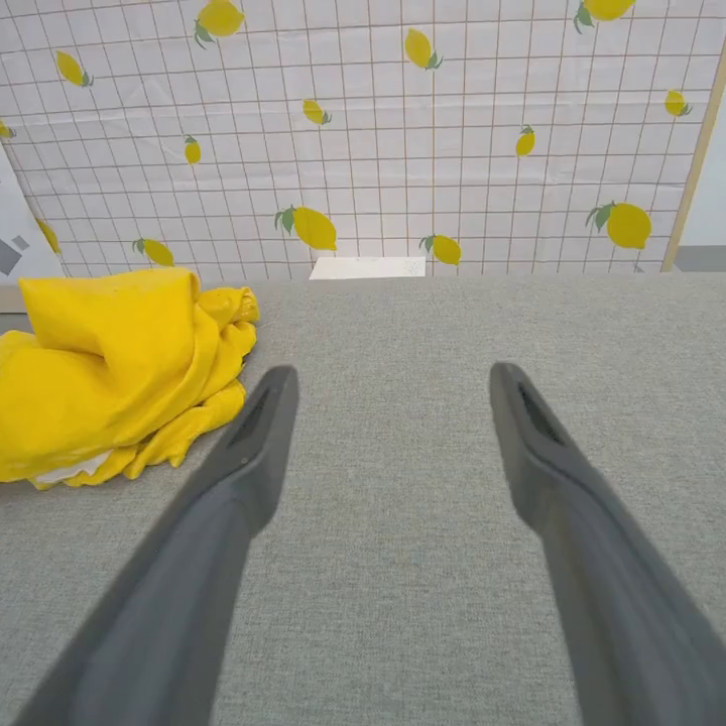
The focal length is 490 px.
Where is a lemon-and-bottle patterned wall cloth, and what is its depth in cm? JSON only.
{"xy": [245, 137], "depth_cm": 86.7}
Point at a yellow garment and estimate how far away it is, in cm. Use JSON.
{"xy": [116, 384], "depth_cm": 26.2}
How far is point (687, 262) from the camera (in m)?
1.129
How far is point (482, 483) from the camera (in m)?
0.255
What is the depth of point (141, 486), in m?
0.272
